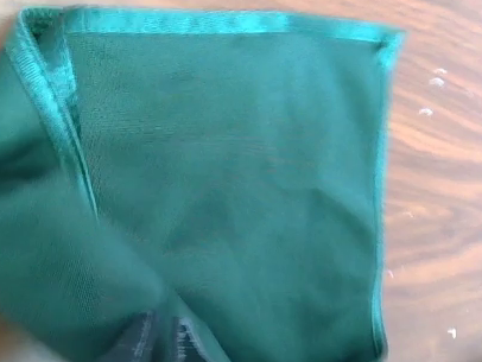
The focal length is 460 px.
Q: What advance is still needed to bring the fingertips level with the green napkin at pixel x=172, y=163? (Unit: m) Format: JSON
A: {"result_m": 0.047}
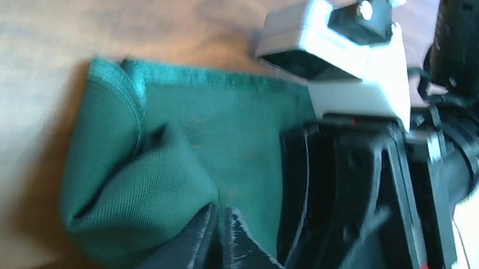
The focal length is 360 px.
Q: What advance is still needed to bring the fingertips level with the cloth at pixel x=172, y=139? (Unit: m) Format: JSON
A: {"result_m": 0.013}
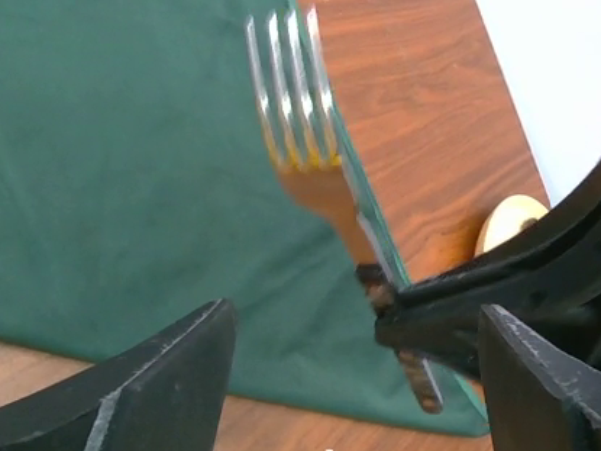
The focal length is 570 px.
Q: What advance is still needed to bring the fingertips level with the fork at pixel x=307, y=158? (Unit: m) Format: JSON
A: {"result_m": 0.049}
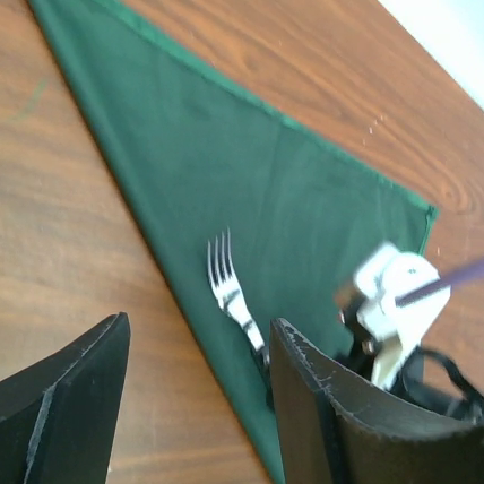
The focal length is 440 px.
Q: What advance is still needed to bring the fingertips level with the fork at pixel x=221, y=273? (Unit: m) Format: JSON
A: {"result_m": 0.130}
